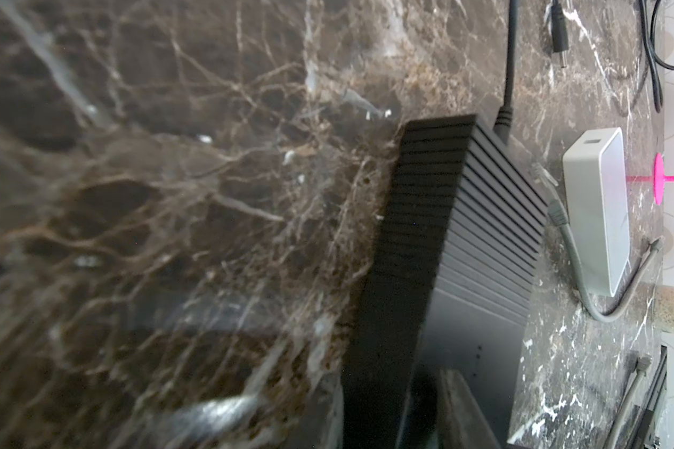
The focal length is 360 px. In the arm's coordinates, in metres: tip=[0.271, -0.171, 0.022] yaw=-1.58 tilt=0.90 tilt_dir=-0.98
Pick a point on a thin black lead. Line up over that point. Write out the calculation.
Thin black lead: pixel (512, 8)
Going straight down, the gripper lands at: (384, 396)
Offset right in the picture: about 0.110 m
Offset up in the picture: about 0.136 m
Picture right, in the arm's axes = (cos(yaw), sin(yaw)) = (cos(-1.58), sin(-1.58)) = (-0.009, -1.000)
Picture up, in the arm's axes = (-sin(yaw), cos(yaw)) = (1.000, -0.009)
Move = offset right * picture right + offset up * picture up = 0.110 * (-0.009, -1.000) + 0.136 * (1.000, -0.009) = (0.135, -0.111) m
Target = tip + move = (0.271, -0.171) + (0.135, -0.111) = (0.406, -0.282) m
Distance to move = sqrt(0.135^2 + (-0.111)^2) = 0.175 m
Lined up before moving (within 0.02 m)? 0.175 >= 0.02, so no
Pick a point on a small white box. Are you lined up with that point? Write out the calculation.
Small white box: pixel (596, 206)
Going straight down, the gripper lands at: (384, 396)
Offset right in the picture: about 0.200 m
Offset up in the picture: about 0.039 m
Picture right, in the arm's axes = (cos(yaw), sin(yaw)) = (cos(-1.58), sin(-1.58)) = (-0.009, -1.000)
Picture up, in the arm's axes = (-sin(yaw), cos(yaw)) = (1.000, -0.009)
Move = offset right * picture right + offset up * picture up = 0.200 * (-0.009, -1.000) + 0.039 * (1.000, -0.009) = (0.037, -0.200) m
Target = tip + move = (0.271, -0.171) + (0.037, -0.200) = (0.308, -0.371) m
Distance to move = sqrt(0.037^2 + (-0.200)^2) = 0.203 m
Lined up (within 0.02 m)? 0.203 >= 0.02, so no
